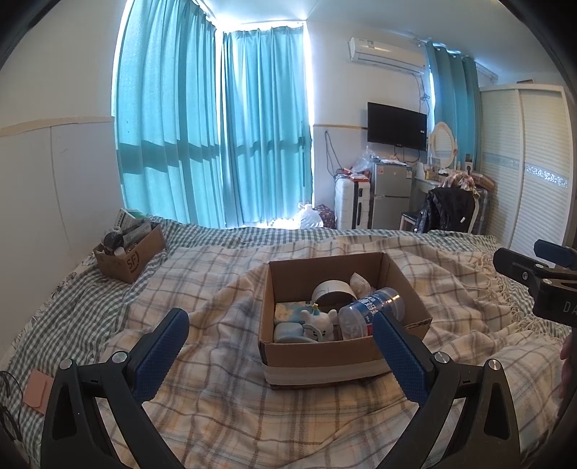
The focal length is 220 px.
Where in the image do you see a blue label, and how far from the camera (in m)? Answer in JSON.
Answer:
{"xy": [368, 310], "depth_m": 0.272}

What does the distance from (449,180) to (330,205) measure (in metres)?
1.316

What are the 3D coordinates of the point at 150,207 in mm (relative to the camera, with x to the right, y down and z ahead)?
(-696, -210, 1035)

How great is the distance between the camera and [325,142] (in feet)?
6.768

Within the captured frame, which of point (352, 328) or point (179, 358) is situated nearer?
point (352, 328)

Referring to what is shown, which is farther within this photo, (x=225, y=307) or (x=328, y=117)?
(x=328, y=117)

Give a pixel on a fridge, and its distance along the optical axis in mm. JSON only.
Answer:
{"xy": [391, 195], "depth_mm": 1842}

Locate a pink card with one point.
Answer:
[36, 391]

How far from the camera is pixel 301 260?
15.00 inches

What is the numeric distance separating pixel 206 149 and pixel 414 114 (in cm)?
213.8

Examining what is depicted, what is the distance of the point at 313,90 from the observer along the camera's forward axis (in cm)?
182.1

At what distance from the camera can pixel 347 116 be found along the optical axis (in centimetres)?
191.0

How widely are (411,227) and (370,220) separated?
486mm

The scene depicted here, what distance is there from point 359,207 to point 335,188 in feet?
1.323

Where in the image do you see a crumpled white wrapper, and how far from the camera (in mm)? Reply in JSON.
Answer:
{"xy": [361, 283], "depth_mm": 352}

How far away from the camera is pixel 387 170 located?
1767 mm

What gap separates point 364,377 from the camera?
258 mm

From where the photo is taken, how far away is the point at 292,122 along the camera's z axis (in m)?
2.079

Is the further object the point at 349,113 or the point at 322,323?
the point at 349,113

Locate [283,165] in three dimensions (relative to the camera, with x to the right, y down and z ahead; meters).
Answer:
(0.043, -0.884, 2.280)

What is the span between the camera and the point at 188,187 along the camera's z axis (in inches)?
58.18

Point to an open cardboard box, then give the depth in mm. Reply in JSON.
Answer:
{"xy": [325, 355], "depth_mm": 224}
